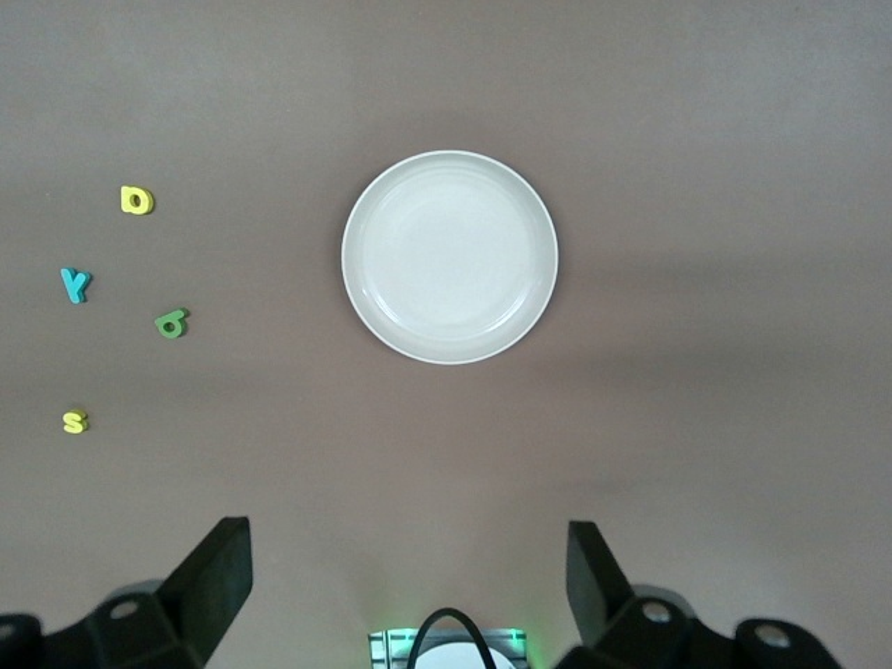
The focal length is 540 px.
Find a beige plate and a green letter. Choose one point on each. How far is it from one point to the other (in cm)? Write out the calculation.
Beige plate: at (449, 257), depth: about 51.3 cm
Green letter: at (172, 325), depth: about 54.2 cm
Difference across the image: about 28.7 cm
Depth difference = 54.2 - 51.3 = 2.9 cm
Distance = sqrt(difference across the image^2 + depth difference^2) = sqrt(28.7^2 + 2.9^2) = 28.8 cm
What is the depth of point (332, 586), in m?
0.647
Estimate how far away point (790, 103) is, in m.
0.472
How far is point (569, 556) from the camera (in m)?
0.144
